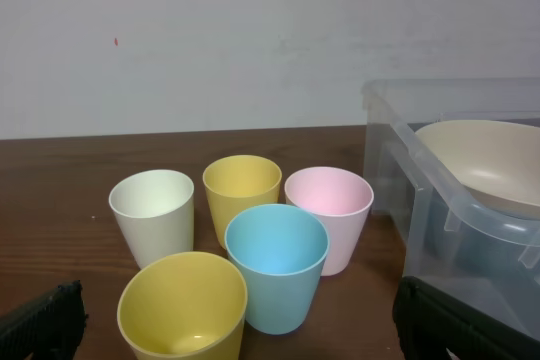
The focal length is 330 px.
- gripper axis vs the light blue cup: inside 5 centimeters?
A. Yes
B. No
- B.
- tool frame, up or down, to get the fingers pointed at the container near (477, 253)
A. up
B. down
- B.
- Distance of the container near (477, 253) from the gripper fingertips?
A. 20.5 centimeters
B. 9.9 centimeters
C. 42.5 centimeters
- A.
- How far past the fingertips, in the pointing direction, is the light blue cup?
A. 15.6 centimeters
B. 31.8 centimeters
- A.
